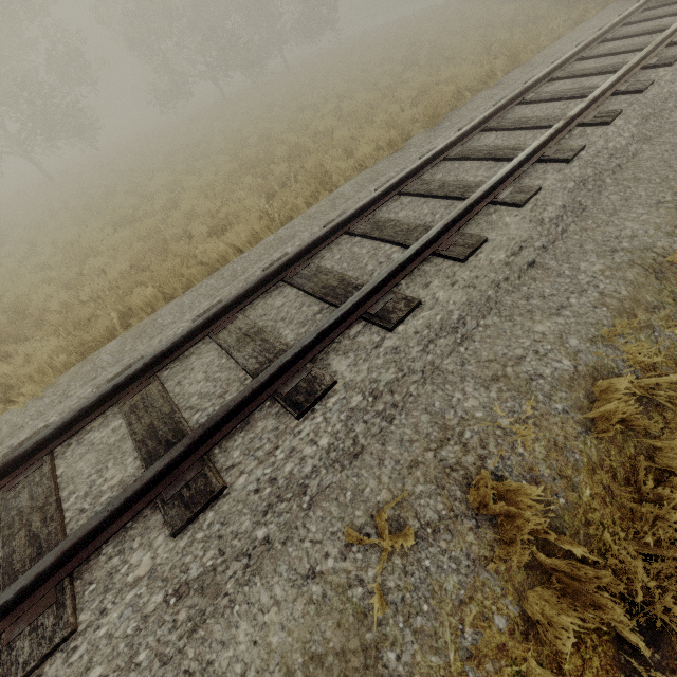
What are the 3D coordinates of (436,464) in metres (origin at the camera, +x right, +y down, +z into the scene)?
(0.71, 0.92, 2.45)

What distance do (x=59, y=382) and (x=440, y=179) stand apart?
21.0ft

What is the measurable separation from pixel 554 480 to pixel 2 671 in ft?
12.4

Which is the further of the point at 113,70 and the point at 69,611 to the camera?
the point at 113,70

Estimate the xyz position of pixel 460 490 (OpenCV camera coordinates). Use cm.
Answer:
(83, 104, 231)

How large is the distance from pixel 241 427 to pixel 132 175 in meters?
16.8

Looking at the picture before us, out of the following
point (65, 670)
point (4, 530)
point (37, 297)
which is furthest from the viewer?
point (37, 297)

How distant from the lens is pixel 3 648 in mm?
2254

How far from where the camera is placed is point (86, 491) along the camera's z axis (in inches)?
121

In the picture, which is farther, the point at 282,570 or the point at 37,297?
the point at 37,297

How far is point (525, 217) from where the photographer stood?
157 inches

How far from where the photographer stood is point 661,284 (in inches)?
122

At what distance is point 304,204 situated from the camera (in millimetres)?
6820

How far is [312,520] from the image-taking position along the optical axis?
2441 millimetres

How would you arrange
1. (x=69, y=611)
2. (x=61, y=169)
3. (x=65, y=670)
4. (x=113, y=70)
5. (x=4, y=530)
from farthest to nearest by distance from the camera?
(x=113, y=70), (x=61, y=169), (x=4, y=530), (x=69, y=611), (x=65, y=670)

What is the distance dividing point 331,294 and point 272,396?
1446 millimetres

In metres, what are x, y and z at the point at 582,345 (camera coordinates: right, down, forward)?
(2.03, 0.06, 2.81)

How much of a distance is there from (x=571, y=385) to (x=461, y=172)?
403 cm

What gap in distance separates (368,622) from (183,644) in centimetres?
120

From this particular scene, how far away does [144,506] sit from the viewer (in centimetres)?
269

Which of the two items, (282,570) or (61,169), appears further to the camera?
(61,169)

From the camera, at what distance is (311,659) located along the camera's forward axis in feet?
6.30

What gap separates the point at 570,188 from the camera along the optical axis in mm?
4176
